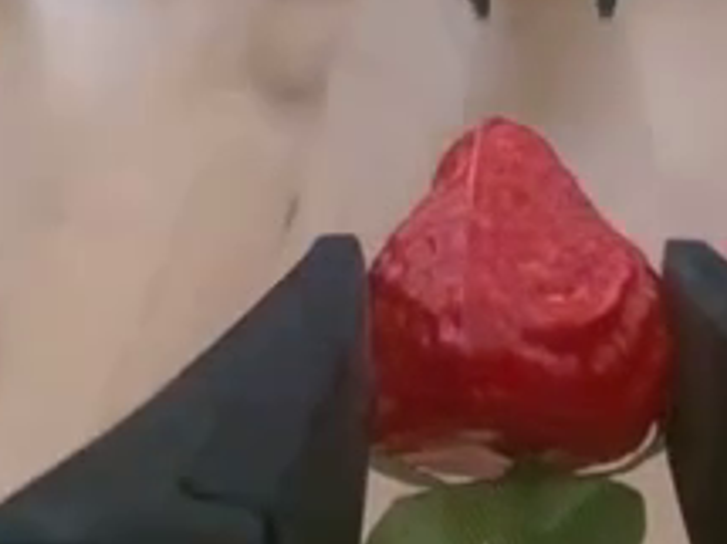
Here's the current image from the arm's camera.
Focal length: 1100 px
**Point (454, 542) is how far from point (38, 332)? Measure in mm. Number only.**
298

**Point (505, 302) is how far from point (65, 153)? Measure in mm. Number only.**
394

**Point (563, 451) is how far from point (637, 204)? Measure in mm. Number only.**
340

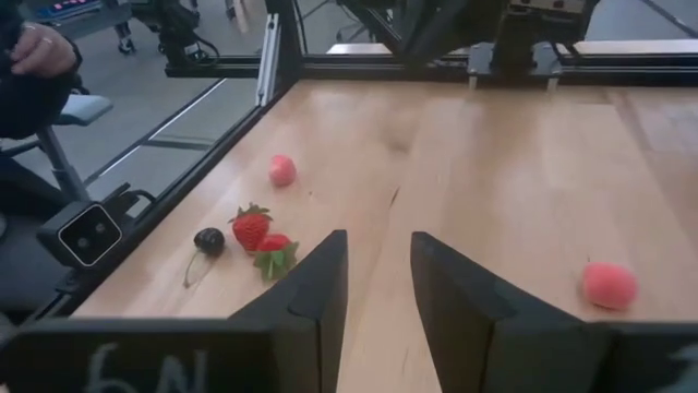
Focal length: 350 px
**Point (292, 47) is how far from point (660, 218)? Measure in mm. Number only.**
554

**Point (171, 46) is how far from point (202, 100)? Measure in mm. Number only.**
2619

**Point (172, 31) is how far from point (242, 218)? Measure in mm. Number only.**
551

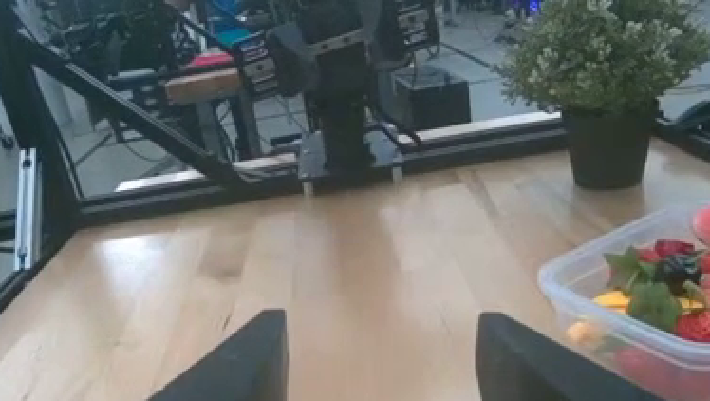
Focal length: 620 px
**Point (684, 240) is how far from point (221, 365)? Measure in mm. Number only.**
425

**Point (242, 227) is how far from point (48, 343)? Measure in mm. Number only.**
244

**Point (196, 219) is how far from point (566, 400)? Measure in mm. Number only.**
685

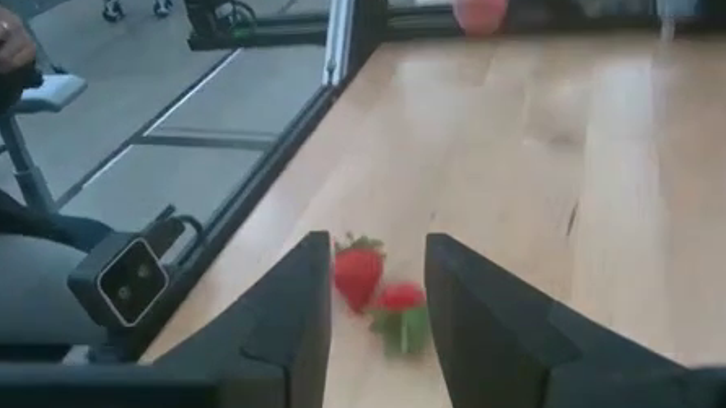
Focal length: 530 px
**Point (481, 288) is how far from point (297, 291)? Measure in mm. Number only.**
27

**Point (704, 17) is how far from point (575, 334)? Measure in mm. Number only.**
557

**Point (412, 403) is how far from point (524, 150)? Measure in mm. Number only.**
227

